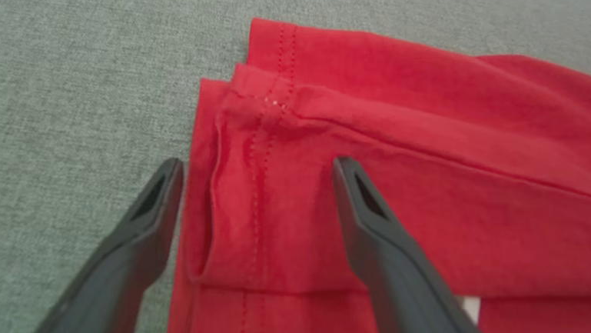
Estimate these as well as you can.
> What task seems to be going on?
The gripper seems to be folding or picking up the fabric.
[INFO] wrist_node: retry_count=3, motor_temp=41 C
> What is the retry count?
The retry count is 3.
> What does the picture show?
Two dark gripper fingers are positioned over a folded red cloth with stitched edges, lying on a grey surface.
> Estimate the camera's range to the red cloth located at x=453, y=174. No need to be exact.
5 in
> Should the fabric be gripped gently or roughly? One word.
Gently
